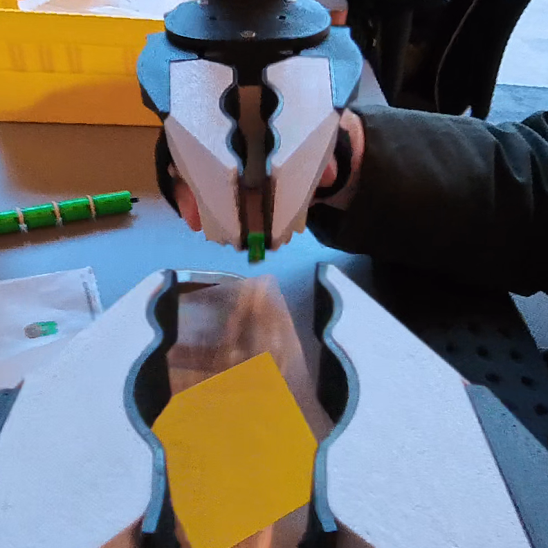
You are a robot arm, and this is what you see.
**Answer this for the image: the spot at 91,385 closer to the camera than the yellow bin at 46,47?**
yes

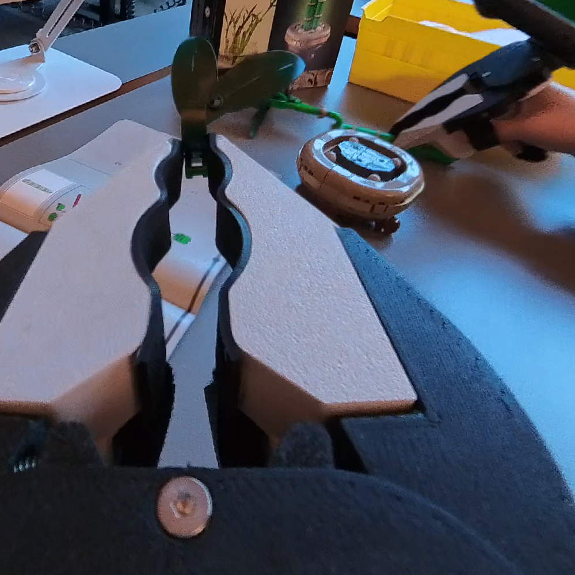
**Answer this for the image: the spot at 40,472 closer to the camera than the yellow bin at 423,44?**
yes

